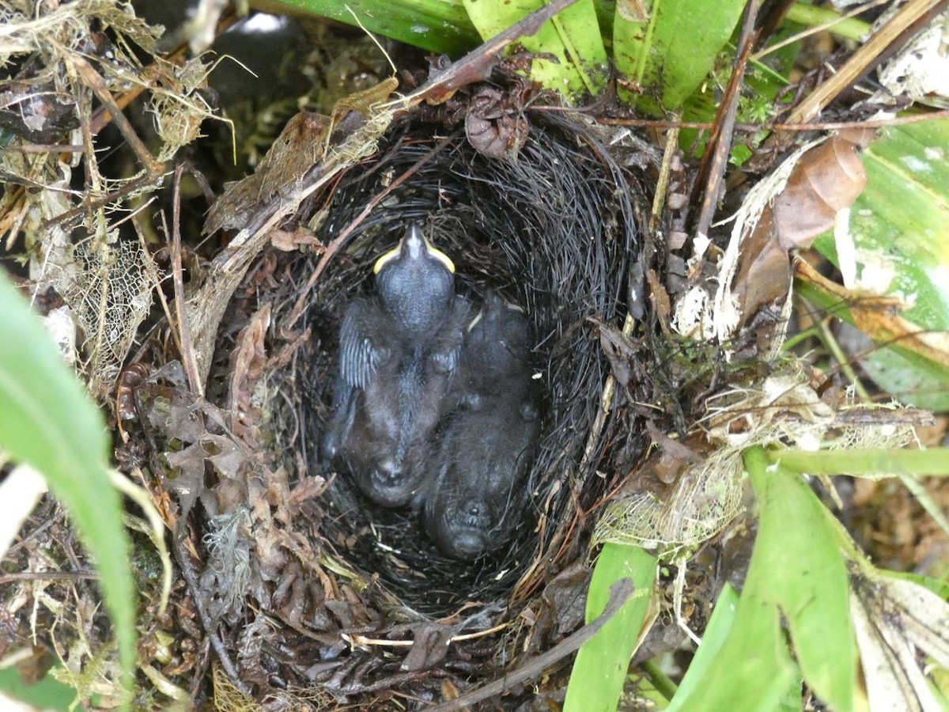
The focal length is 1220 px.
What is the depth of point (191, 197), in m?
0.253
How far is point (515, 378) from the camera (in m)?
0.268
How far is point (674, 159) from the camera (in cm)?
21.9
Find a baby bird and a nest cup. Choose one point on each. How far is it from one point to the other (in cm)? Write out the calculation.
Baby bird: at (397, 369), depth ~ 27.0 cm
Nest cup: at (514, 256), depth ~ 26.1 cm
Gap across the image ~ 3.5 cm
Depth gap = 27.0 - 26.1 = 0.9 cm
Distance = sqrt(gap across the image**2 + depth gap**2) = sqrt(3.5**2 + 0.9**2) = 3.6 cm
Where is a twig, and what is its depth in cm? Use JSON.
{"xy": [179, 291], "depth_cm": 21.7}
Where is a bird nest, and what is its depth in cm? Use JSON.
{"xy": [311, 517], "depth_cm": 24.4}
